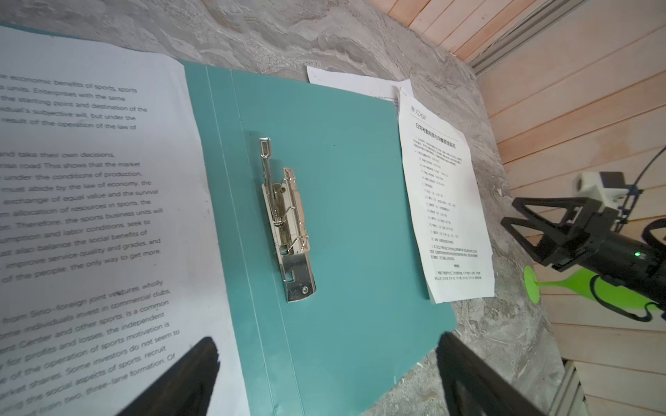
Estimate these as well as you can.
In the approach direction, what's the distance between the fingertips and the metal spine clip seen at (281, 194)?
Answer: 5.1 in in the pointing direction.
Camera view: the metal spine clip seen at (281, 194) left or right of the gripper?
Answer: Left.
